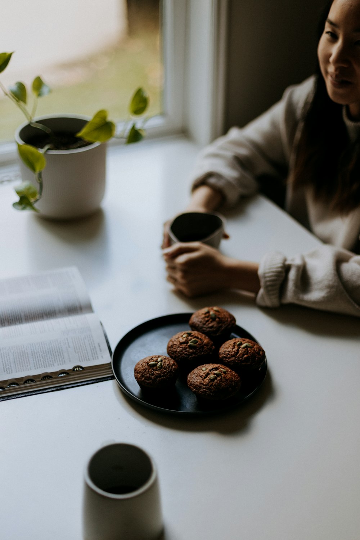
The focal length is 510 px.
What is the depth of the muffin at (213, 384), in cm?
70.0
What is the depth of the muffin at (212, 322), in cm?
81.4
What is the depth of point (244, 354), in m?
0.75
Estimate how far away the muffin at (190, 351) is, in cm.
75.9
